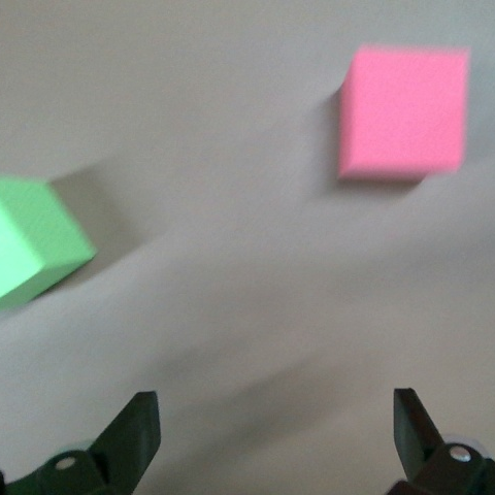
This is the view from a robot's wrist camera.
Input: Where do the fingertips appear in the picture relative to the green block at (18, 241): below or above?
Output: Below.
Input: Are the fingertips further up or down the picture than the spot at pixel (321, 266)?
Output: Down.
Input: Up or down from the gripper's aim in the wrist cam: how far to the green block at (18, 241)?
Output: 57 millimetres up.
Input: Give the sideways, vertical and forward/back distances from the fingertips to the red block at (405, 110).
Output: 65 millimetres right / 127 millimetres up / 63 millimetres forward.
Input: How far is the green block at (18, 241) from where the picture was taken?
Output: 217 millimetres.
